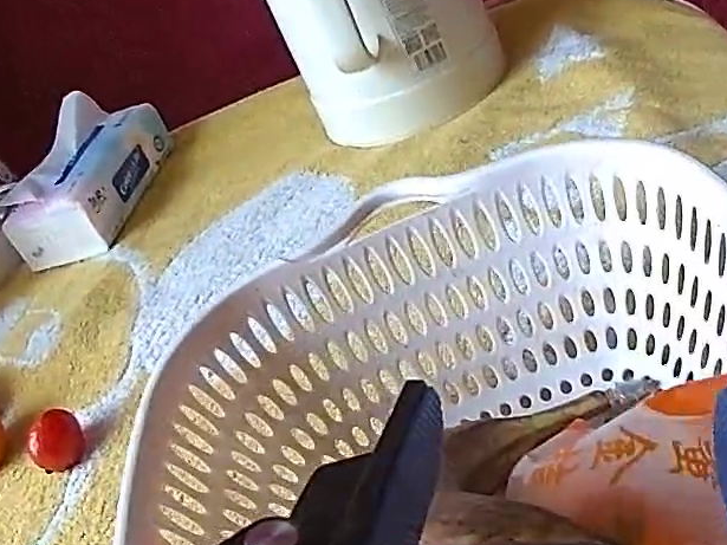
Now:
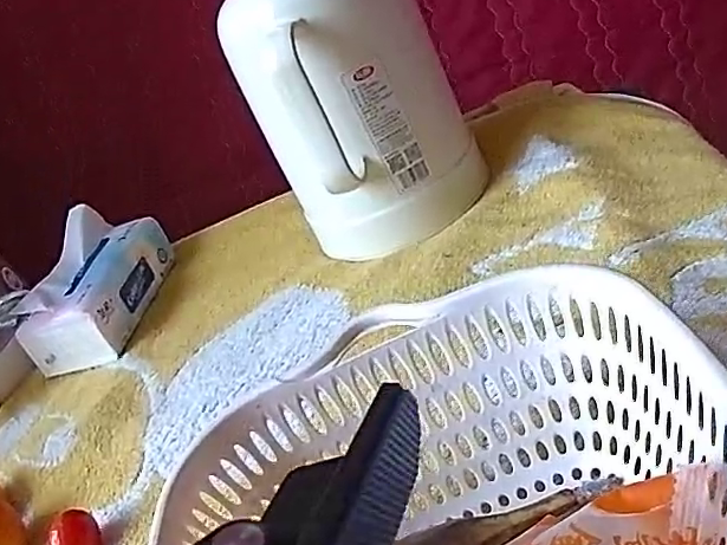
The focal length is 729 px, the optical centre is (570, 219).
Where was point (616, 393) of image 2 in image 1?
[659, 285]
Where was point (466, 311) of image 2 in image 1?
[497, 187]
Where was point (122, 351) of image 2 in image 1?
[113, 242]
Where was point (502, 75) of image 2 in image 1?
out of view
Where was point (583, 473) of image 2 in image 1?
[614, 374]
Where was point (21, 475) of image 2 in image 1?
[3, 375]
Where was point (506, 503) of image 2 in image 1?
[528, 404]
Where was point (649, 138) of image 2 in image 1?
[678, 34]
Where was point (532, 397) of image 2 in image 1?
[563, 287]
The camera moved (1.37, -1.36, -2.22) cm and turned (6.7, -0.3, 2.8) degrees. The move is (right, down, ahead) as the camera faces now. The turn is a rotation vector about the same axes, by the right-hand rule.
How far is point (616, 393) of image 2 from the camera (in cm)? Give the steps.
Match in image 1: (659, 285)
Lens distortion: small
Without the rotation = (659, 285) rotated by (-6.7, 0.3, -2.8) degrees = (670, 368)
Parallax in x = 670 − 616 = 54 px
Pixels from centre = 670 − 570 = 100 px
Depth = (focal length × move right − pixels from centre × move ahead) ÷ parallax = (729 × 1.37 − 100 × (-2.22)) ÷ 54 = (998.73 − (-222)) ÷ 54 = 1220.73 ÷ 54 = 22.6 cm
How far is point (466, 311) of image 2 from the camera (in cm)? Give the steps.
Match in image 1: (497, 187)
Lens distortion: small
Without the rotation = (497, 187) rotated by (-6.7, 0.3, -2.8) degrees = (501, 276)
Parallax in x = 501 − 466 = 35 px
Pixels from centre = 501 − 570 = -69 px
Depth = (focal length × move right − pixels from centre × move ahead) ÷ parallax = (729 × 1.37 − (-69) × (-2.22)) ÷ 35 = (998.73 − 153.18) ÷ 35 = 845.55 ÷ 35 = 24.2 cm
